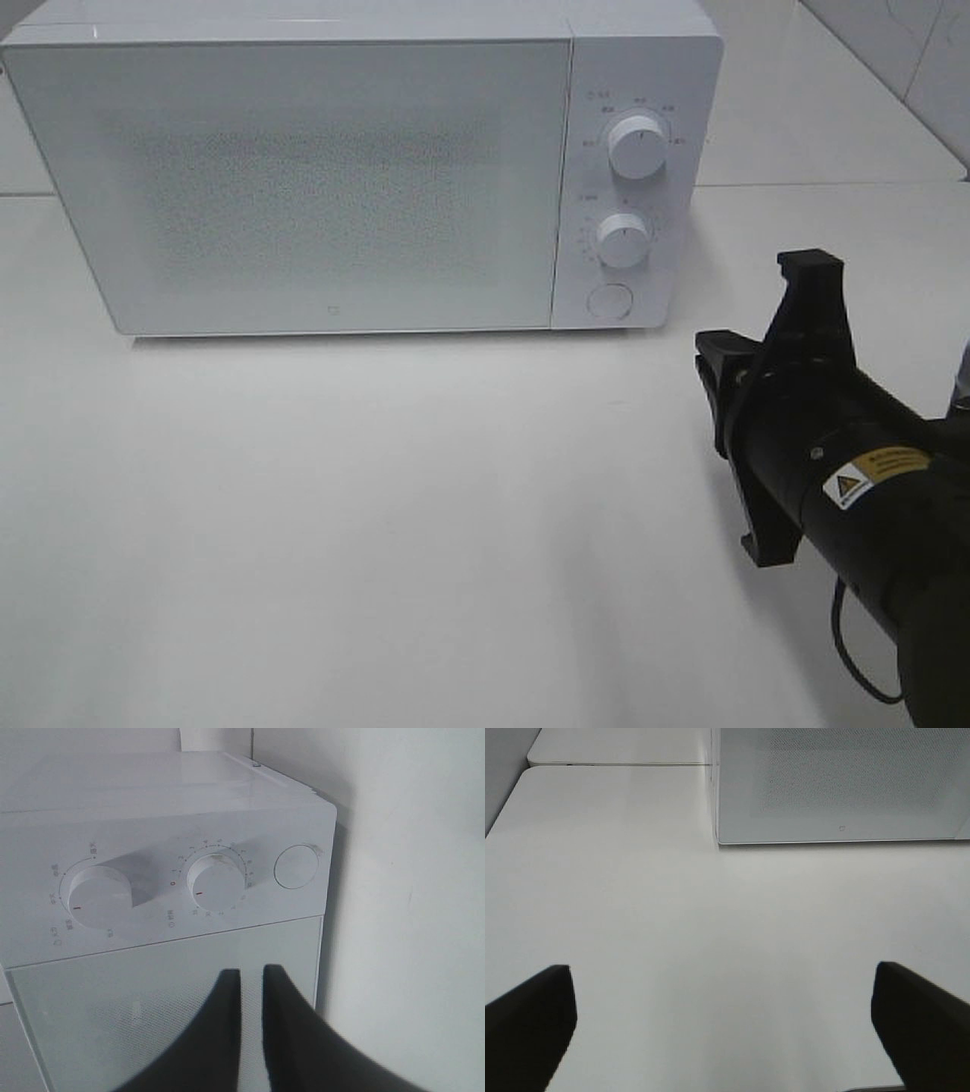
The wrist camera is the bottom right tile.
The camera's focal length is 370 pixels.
What planar nudge makes the fingers point straight at the microwave seen at <840, 781>? [centimetres] Right: 14.5 cm; up: 3.6 cm.
How far ahead of your fingertips is the microwave seen at <840, 781>, counting only the way the gripper faces? [centimetres] 37.2 cm.
